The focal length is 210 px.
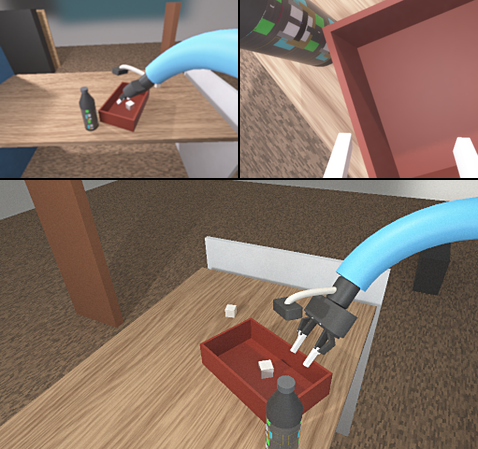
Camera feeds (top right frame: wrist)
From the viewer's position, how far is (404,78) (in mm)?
232

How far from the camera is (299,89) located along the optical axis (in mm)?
281

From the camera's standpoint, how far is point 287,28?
0.168 meters

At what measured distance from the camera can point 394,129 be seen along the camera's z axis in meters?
0.234

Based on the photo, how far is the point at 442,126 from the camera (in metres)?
0.216

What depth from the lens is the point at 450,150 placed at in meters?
0.213
